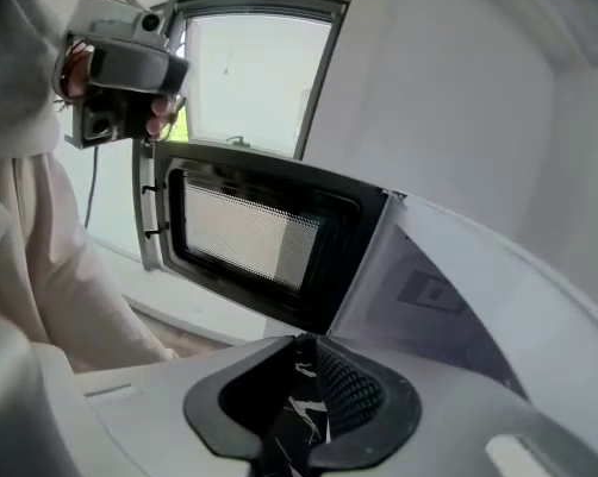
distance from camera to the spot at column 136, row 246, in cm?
It's roughly 110.0cm from the lens.
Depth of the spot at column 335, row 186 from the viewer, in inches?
It's about 7.3in away.
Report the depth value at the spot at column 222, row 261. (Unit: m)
0.290m, roughly.
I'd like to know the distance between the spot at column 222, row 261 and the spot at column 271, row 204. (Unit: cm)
Somewhere around 14.1cm.
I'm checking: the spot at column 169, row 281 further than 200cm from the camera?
no
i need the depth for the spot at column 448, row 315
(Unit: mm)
Its depth is about 230mm.
